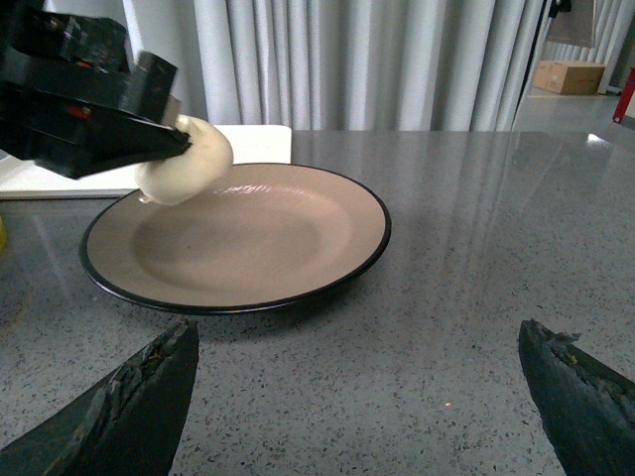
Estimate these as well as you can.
<question>What depth would a depth sensor at the camera report for the surface at (179, 392)?</question>
<answer>0.088 metres</answer>
<question>Say whether the surface at (331, 142) is located less than 0.9 metres from the camera that shot this.</question>
<answer>yes</answer>
<question>From the camera, how far is the surface at (290, 382)?</question>
<answer>0.226 metres</answer>
<question>Identify the one closer to the camera: the surface at (437, 157) or the surface at (357, 92).</question>
<answer>the surface at (437, 157)</answer>
<question>Is it the surface at (581, 176) or the surface at (313, 85) that's closer to the camera?</question>
<answer>the surface at (581, 176)</answer>
